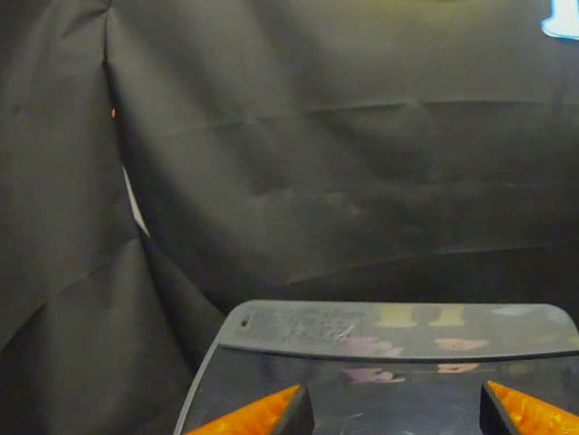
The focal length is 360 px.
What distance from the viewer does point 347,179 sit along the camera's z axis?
688 mm

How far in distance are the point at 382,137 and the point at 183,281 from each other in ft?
1.718

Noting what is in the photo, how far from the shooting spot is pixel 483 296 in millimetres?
736

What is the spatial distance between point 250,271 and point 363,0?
26.12 inches

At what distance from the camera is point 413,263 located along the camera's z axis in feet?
2.401

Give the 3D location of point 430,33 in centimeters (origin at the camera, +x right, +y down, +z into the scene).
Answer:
(23.7, -42.0, 56.8)

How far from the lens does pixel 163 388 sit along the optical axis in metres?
0.620

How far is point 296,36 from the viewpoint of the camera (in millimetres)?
596

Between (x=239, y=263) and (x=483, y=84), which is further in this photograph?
(x=239, y=263)

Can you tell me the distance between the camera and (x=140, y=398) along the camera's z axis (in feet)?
1.882

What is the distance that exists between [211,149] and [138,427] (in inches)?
25.05

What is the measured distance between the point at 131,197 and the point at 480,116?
0.707 meters

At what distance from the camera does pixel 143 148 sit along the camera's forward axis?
2.075ft

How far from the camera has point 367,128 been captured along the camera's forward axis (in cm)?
65.2

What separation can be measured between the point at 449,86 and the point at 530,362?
58.2cm

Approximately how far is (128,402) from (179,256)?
1.184ft

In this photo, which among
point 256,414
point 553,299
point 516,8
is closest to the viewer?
point 256,414

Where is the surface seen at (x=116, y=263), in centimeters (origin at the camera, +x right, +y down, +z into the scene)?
(-32.5, 8.4, 59.5)

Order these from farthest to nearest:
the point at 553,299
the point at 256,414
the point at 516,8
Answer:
the point at 553,299 > the point at 516,8 > the point at 256,414

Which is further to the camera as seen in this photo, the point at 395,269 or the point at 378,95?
the point at 395,269

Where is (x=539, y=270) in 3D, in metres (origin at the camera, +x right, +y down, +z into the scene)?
(0.583, 0.140, 0.682)

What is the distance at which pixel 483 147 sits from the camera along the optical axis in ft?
2.038

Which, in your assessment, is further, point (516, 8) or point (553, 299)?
point (553, 299)
